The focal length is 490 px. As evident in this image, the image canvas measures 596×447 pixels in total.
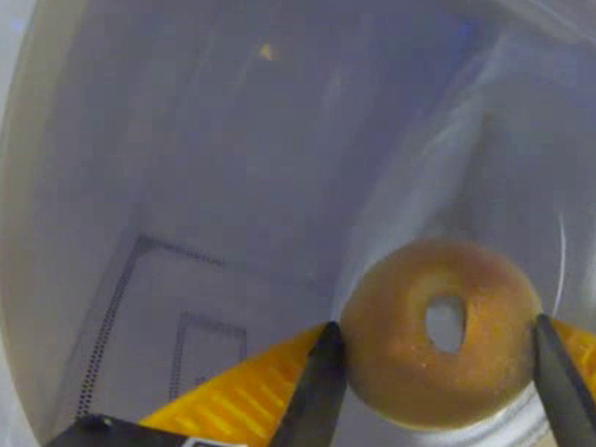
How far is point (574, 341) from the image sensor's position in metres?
0.115

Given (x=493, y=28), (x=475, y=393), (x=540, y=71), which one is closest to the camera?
(x=475, y=393)

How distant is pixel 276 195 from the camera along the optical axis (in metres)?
0.314

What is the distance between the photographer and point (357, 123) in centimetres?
28.8

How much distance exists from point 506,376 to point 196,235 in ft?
0.793

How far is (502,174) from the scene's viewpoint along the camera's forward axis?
19.5 cm

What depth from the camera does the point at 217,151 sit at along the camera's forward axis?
297 mm

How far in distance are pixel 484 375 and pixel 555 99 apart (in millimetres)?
135

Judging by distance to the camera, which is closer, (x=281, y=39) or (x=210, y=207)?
(x=281, y=39)

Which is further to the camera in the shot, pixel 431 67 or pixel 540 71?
pixel 431 67

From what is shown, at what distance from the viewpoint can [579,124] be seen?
0.158 meters

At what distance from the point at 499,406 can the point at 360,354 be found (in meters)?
0.043

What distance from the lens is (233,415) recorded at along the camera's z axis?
3.89 inches

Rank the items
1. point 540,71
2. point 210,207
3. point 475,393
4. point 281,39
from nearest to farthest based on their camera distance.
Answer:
point 475,393
point 540,71
point 281,39
point 210,207

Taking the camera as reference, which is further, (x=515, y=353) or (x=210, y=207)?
(x=210, y=207)

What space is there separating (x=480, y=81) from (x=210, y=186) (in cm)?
18.4

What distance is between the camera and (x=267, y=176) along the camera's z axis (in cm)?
30.7

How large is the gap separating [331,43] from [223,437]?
248 mm

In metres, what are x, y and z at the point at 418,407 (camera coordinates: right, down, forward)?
(0.029, 0.059, 0.120)

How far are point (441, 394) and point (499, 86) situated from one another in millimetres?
168

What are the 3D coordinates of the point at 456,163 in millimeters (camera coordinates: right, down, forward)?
(79, -34, 226)

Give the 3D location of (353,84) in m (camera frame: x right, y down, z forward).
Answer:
(0.032, -0.096, 0.277)

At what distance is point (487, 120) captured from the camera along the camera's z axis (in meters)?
0.210
